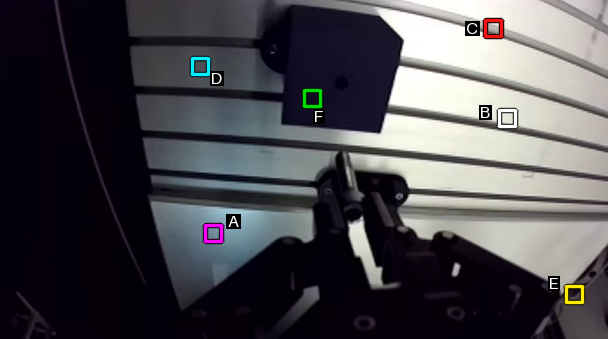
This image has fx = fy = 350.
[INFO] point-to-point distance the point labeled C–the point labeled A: 15.0 inches
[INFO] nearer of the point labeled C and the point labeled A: the point labeled C
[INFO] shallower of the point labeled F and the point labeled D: the point labeled F
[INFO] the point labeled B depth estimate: 12.5 inches
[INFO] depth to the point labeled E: 21.7 inches
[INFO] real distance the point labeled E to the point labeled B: 22.7 inches
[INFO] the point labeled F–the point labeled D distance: 4.6 inches
